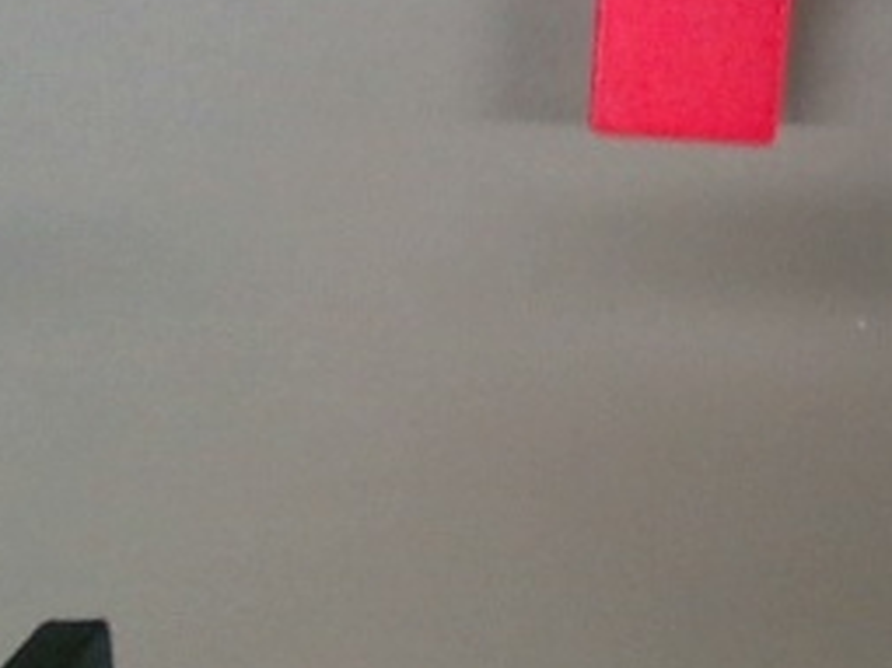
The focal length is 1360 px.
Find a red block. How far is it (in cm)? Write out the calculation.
Position in the image: (697, 8)
Edge pixels: (595, 32), (783, 45)
Apparent size = √((783 - 595)² + (45 - 32)²) = 188 px
Physical size ≈ 4.9 cm
Depth = focal length · physical size / apparent size = 1360 · 4.9 / 188 = 35.4 cm
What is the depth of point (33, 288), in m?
0.435
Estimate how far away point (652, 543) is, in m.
0.453
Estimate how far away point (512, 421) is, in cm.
44.2
